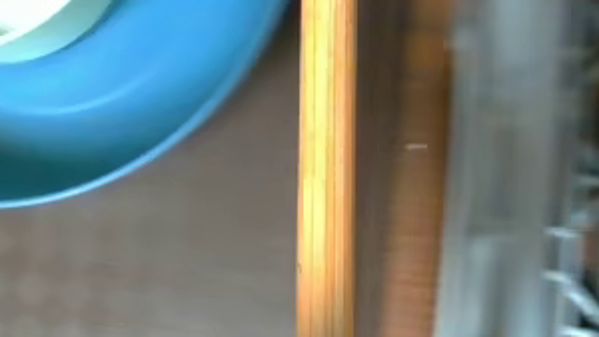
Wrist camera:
> How far does the point at (550, 20) lie from the point of view of this shot?
160 mm
> Depth estimate for the point at (62, 316), please.
250 mm
> Distance, the point at (62, 316) to the point at (526, 316)?
179 mm
